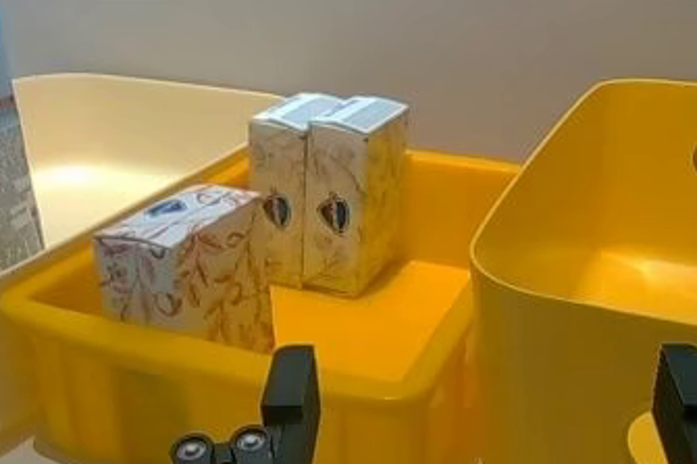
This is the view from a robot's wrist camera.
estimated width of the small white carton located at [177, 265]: 67 millimeters
